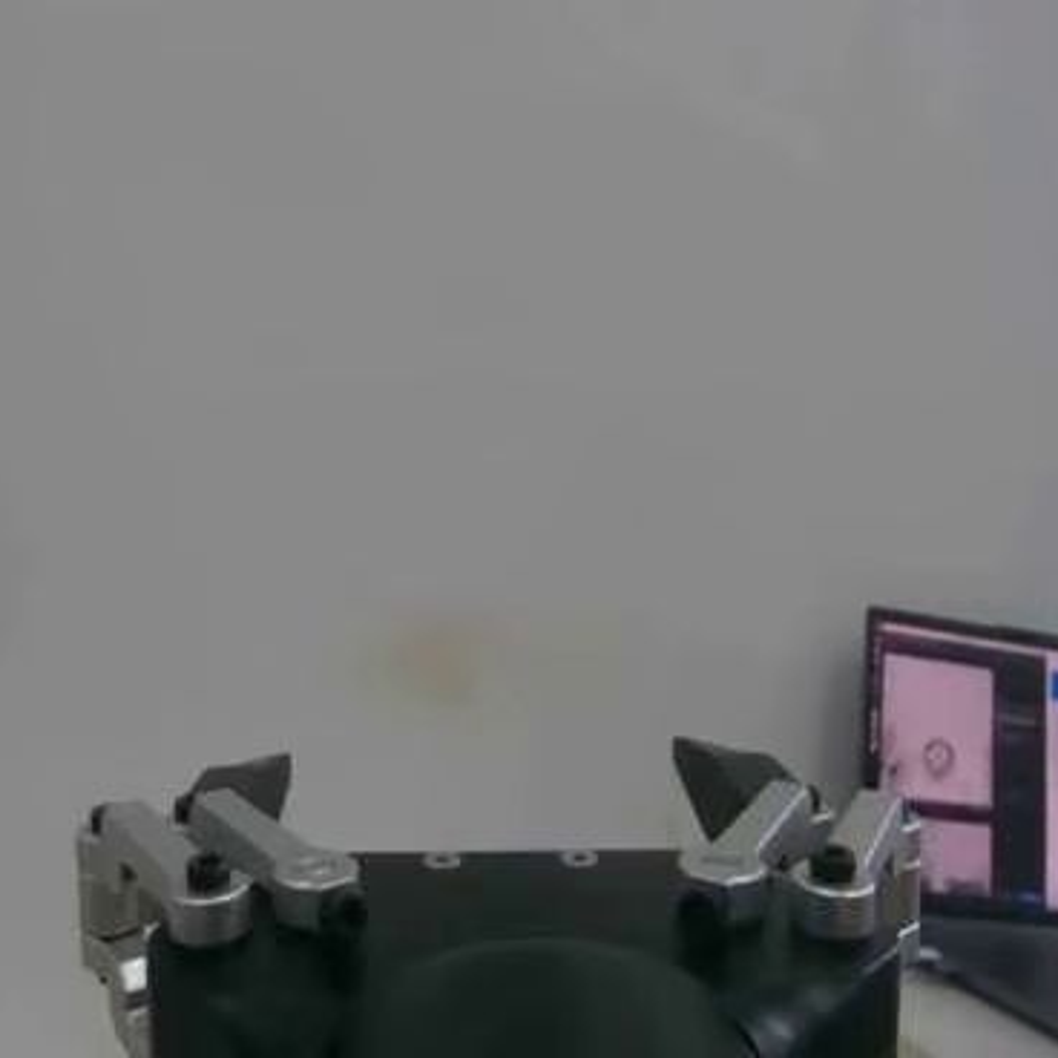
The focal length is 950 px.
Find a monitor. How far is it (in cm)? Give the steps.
Location: (1033, 731)
Edge pixels: (1025, 918), (1050, 637)
Size in pixels = √((1050 - 1025)² + (918 - 637)²) = 282 px
Actual size ≈ 23.4 cm
Distance = focal length · actual size / size in pixels = 950 · 23.4 / 282 = 78.8 cm
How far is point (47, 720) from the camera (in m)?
0.68
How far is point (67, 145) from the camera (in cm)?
69.3
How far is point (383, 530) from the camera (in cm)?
72.8
